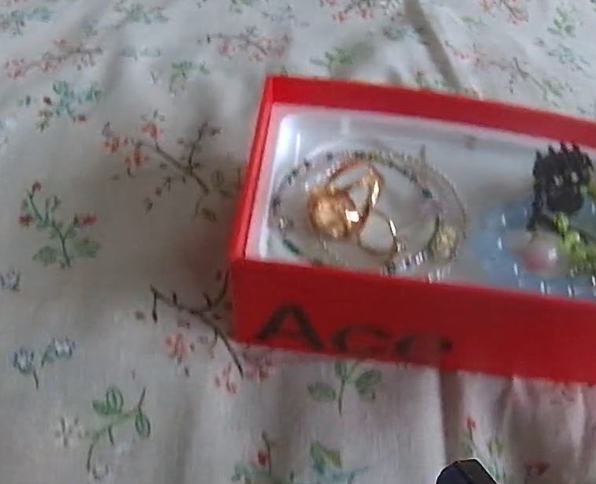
depth of the surface at <197, 333>: 22 cm
depth reading for the surface at <19, 3>: 38 cm
closer to viewer the surface at <273, 391> vs the surface at <394, 46>: the surface at <273, 391>
the surface at <525, 24> compared to the surface at <36, 123>, nearer: the surface at <36, 123>
true distance the surface at <394, 46> to the surface at <19, 3>: 28 cm
viewer distance to the surface at <265, 162>: 22 cm
the surface at <197, 333> distance from the surface at <273, 391>: 4 cm
